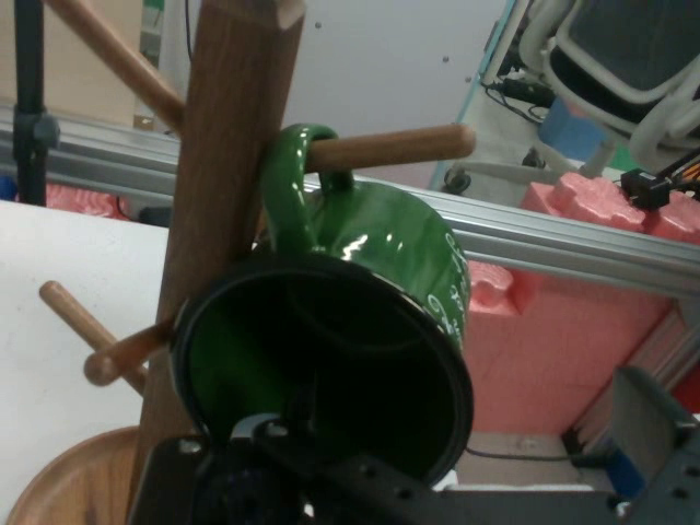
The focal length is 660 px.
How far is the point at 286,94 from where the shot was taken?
0.595 ft

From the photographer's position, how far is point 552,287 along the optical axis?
1.043 meters

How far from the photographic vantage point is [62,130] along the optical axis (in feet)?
2.470

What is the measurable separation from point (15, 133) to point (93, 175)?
18.4 cm

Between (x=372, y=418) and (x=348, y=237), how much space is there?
0.076 metres

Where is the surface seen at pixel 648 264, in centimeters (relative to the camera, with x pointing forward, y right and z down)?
(94.7, 42.2, 0.3)

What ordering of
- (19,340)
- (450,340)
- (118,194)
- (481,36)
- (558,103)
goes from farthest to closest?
(558,103) → (481,36) → (118,194) → (19,340) → (450,340)

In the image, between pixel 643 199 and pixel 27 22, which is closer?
pixel 27 22

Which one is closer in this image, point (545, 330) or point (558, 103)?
point (545, 330)

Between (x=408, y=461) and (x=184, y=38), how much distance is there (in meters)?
0.966

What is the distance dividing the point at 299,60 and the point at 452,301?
0.868m

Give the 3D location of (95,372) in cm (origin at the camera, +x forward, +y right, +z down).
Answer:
(17.4, -6.6, 2.9)

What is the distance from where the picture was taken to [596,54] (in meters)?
1.694

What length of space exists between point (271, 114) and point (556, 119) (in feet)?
8.299

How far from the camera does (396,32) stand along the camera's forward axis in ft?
3.233

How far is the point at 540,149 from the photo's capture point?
225.5cm

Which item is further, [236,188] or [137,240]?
[137,240]

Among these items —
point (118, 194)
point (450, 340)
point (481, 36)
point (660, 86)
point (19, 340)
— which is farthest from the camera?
point (660, 86)

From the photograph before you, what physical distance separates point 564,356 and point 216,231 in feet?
3.500

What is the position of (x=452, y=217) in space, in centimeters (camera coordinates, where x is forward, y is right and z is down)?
(86.8, 13.3, -5.9)

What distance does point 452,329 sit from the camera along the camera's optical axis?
19.0 centimetres

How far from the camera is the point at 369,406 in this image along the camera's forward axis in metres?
0.229

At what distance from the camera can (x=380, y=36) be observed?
3.240 feet
